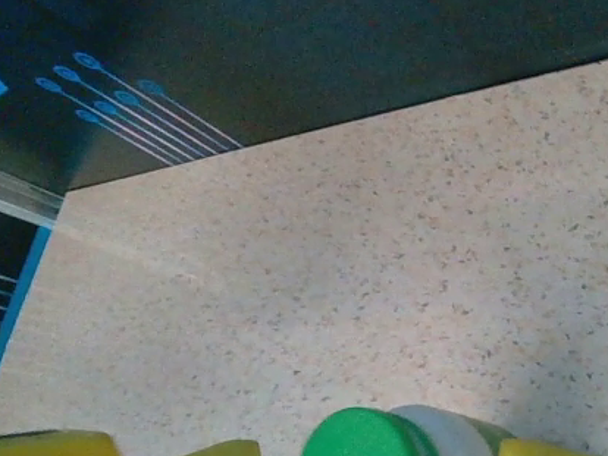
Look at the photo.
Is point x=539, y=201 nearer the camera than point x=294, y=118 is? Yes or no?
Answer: yes
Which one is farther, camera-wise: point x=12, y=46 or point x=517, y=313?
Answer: point x=12, y=46
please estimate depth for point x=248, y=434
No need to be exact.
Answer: 34 cm
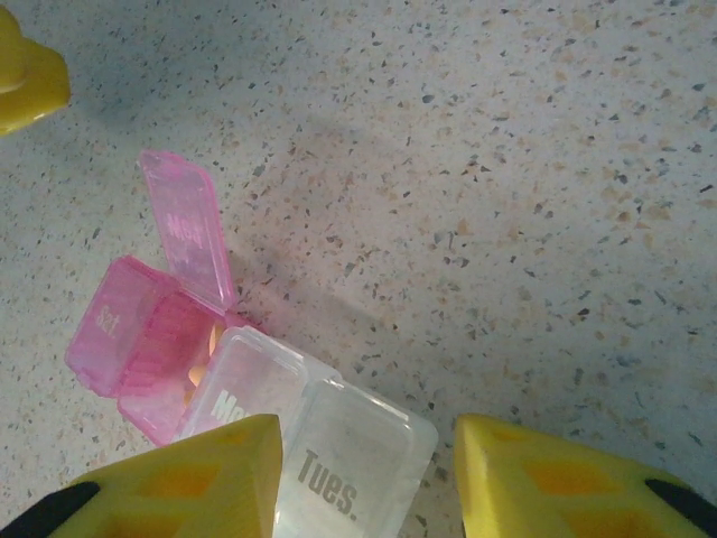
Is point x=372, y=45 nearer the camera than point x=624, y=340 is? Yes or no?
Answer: no
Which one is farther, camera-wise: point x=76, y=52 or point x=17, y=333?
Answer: point x=76, y=52
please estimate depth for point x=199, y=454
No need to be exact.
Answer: 7 cm
